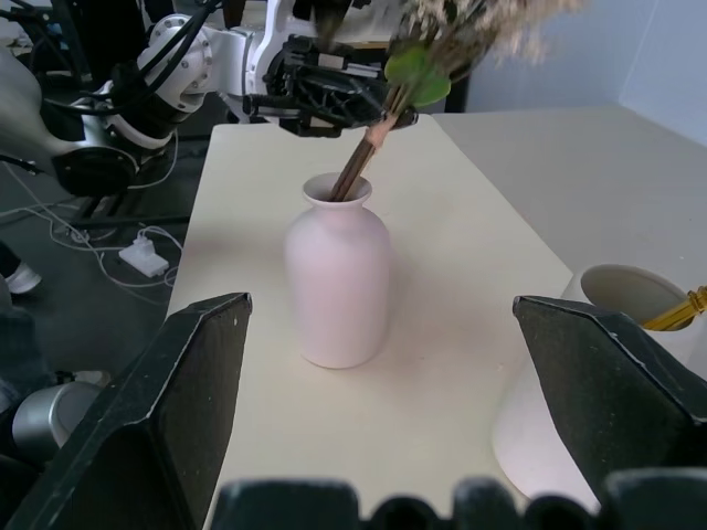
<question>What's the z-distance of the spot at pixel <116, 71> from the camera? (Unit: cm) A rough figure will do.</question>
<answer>33 cm</answer>
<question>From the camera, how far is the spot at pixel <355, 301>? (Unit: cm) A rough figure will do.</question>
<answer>29 cm</answer>
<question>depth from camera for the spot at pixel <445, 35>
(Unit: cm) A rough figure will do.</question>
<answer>21 cm</answer>
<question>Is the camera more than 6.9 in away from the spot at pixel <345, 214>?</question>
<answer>yes</answer>
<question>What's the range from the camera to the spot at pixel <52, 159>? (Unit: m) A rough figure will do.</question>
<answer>0.35 m</answer>
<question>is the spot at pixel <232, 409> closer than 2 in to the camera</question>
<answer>no</answer>
